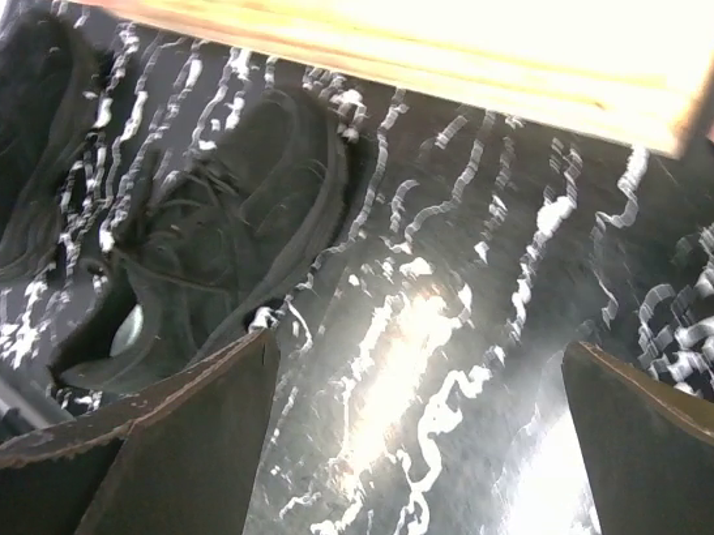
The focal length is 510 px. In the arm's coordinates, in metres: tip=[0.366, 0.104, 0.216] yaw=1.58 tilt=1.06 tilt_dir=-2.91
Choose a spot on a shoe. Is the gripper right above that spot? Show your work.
Shoe: at (235, 234)
Spot straight below the gripper: (535, 353)
Error right in the image ≈ -0.189 m
Error up in the image ≈ 0.084 m
Image right, in the arm's axes = (cos(yaw), sin(yaw)) = (cos(1.58), sin(1.58)) = (-0.009, 1.000)
Image up, in the arm's axes = (-sin(yaw), cos(yaw)) = (-1.000, -0.009)
Move = error right * image right + error up * image up = -0.189 * (-0.009, 1.000) + 0.084 * (-1.000, -0.009) = (-0.082, -0.190) m
Goal = tip + move = (0.366, 0.104) + (-0.082, -0.190) = (0.284, -0.086) m
Distance to move = sqrt((-0.082)^2 + (-0.190)^2) = 0.207 m
Lined up (within 0.02 m)? 0.207 >= 0.02, so no
